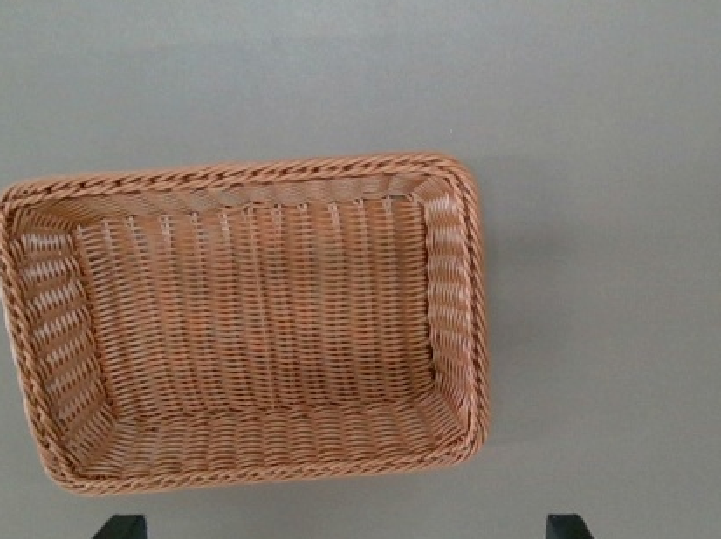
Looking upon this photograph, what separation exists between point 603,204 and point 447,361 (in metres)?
0.178

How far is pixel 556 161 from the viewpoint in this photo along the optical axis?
0.529m

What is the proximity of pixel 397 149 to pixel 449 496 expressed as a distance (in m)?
0.308

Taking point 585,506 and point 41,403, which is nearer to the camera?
point 41,403

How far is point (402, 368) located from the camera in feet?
1.857

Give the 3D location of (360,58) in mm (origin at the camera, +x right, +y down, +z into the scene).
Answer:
(0, -159, 511)

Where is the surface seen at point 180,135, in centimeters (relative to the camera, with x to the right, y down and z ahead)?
(-13.7, -10.3, 52.4)

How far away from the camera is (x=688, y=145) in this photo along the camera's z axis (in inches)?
20.71

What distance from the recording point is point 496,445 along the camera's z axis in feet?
1.921

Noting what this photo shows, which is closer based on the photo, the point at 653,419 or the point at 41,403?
the point at 41,403

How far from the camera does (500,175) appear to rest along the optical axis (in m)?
0.532

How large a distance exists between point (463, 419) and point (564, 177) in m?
0.208

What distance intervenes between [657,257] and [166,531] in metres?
0.485

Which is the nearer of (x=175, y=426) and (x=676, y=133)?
(x=676, y=133)

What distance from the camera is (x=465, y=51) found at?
0.510 meters

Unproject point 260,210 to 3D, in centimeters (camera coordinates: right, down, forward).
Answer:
(-7.7, -4.6, 53.2)

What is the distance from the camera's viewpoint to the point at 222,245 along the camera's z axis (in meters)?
0.540

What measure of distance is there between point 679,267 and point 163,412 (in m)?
0.448

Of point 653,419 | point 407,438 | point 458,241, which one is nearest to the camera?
point 458,241

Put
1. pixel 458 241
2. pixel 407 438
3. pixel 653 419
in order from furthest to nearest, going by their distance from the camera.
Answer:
pixel 653 419 > pixel 407 438 > pixel 458 241

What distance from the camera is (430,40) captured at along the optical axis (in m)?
0.508

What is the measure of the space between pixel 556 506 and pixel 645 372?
0.146 metres

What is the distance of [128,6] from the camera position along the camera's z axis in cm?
50.3
